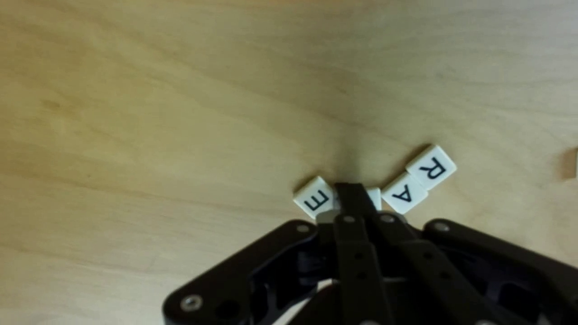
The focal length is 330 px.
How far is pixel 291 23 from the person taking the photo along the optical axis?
0.14 m

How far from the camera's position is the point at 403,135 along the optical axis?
0.16 meters

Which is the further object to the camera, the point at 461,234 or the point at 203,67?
the point at 203,67

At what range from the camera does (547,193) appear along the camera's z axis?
17.9 centimetres

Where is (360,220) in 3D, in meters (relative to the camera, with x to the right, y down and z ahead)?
(0.027, 0.021, 0.127)

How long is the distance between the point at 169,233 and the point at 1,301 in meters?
0.12

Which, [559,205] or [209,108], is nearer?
[209,108]

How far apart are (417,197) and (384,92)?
0.194ft

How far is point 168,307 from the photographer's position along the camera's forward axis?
0.08 m

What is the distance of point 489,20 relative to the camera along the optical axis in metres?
0.14

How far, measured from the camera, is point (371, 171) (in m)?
0.17

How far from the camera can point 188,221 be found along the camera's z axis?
0.590 feet

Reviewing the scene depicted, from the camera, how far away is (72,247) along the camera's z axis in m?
0.19

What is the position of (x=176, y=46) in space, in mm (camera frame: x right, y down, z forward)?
(-48, -50, 139)

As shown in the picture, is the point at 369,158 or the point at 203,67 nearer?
the point at 203,67

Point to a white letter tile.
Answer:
(374,197)

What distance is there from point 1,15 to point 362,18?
14.5cm

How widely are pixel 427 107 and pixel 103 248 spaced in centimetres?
18.7
